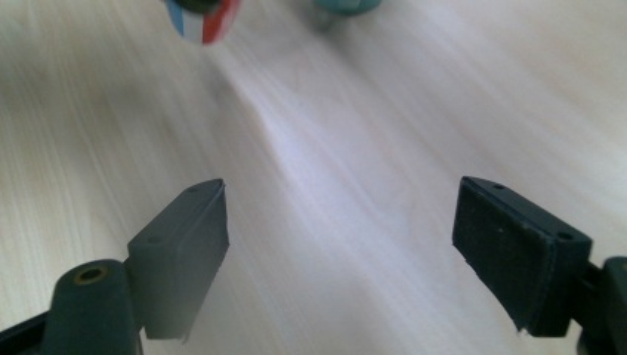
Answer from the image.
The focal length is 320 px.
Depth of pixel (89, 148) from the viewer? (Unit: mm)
233 millimeters.
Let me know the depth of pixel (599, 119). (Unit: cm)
23.1 centimeters.
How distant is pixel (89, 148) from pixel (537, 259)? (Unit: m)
0.271 meters.
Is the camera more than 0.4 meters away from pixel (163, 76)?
No.
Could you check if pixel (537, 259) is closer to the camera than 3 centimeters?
No.
